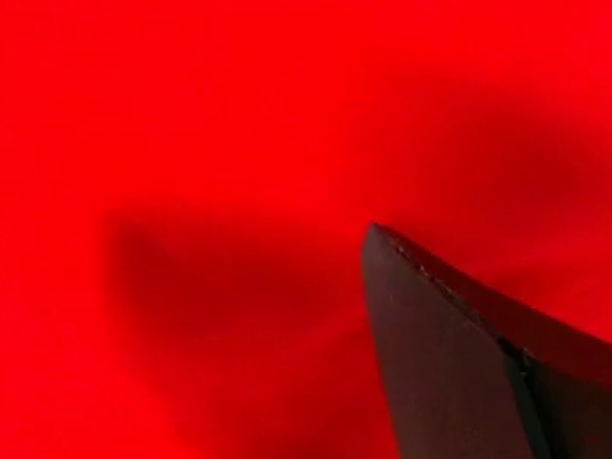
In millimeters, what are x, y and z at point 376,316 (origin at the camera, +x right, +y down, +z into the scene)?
(14, 17, 145)

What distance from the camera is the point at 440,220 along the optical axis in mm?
169

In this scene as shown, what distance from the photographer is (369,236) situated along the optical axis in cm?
15.1

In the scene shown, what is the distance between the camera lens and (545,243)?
0.169m

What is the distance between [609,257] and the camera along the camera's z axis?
16.8cm

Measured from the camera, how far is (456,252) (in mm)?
171

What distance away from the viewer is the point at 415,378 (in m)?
0.121

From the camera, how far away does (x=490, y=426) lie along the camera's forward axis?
0.302 ft

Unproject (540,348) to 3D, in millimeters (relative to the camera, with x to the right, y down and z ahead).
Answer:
(27, 14, 88)

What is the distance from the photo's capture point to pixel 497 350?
0.293 ft

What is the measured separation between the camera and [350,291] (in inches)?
6.98

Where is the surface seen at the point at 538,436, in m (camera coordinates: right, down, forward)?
(0.024, 0.022, 0.080)
